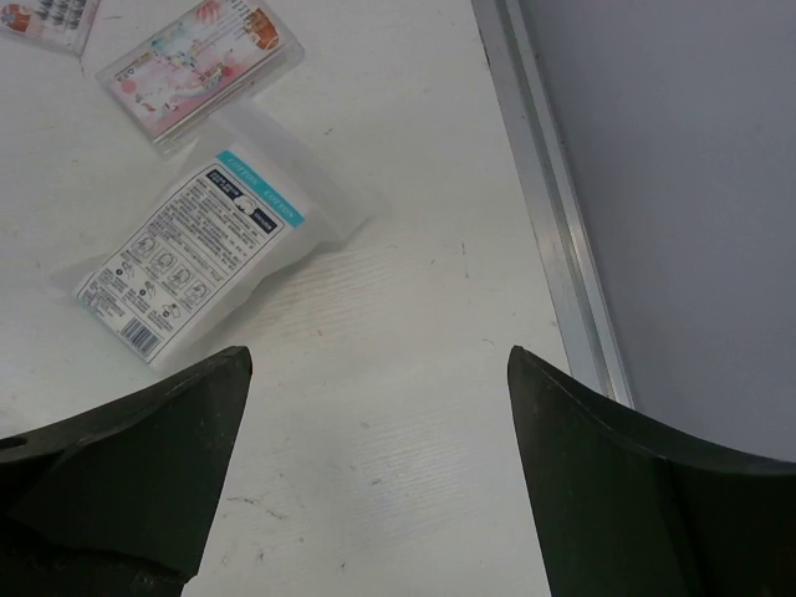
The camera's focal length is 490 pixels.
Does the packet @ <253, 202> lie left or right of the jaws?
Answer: Confirmed: left.
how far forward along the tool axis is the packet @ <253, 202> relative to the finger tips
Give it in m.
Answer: About 0.137m.
